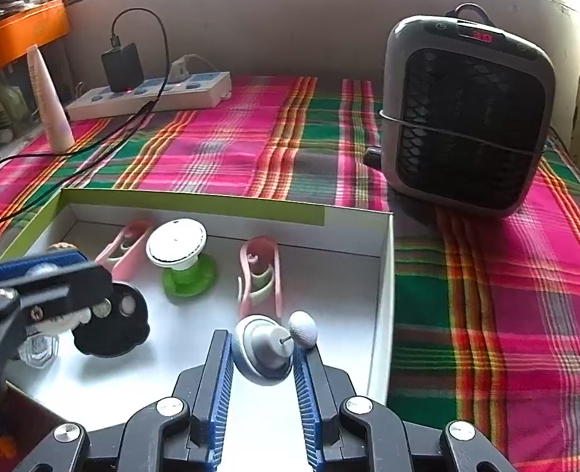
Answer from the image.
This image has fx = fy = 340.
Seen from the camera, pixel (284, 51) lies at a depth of 0.486 meters.
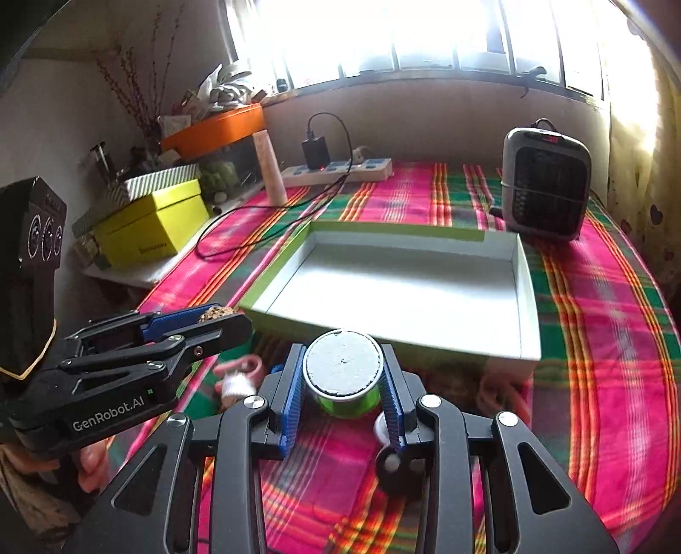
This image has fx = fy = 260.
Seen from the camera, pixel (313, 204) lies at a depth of 0.443 meters.
